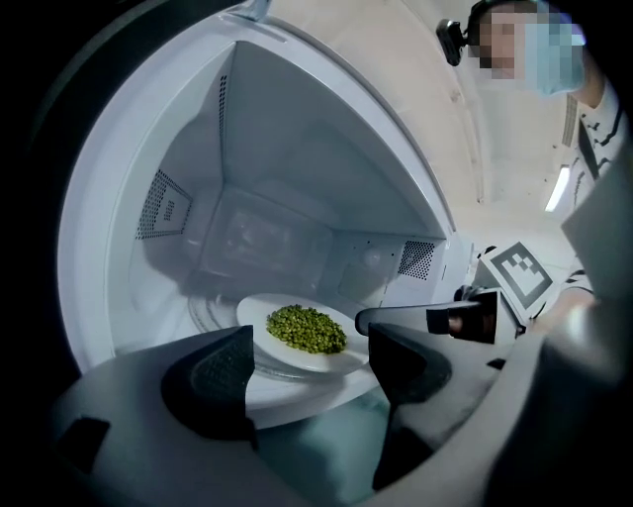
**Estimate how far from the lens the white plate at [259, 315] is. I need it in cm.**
Its depth is about 14.7 cm.

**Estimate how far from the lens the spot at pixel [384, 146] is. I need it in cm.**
Its depth is about 7.8 cm.

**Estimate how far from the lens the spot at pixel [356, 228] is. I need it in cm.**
Its depth is about 30.6 cm.

